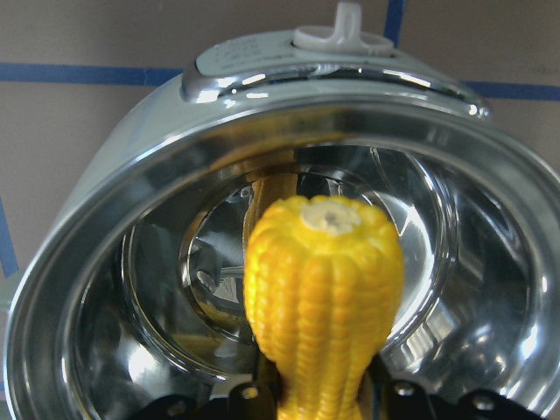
Lateral offset, tool tip to the pot at x=87, y=262?
(A) right by 3.1 inches
(B) left by 3.1 inches
B
Measure how far the corn at x=324, y=279 sits above or below the gripper's centerline in the wrist view.
(A) down by 1.8 inches
(B) up by 1.8 inches
B
Quick one: in the hand's frame, is the pot at x=87, y=262 up or down from the tool line, and how far?
(A) up by 1.7 inches
(B) down by 1.7 inches
A
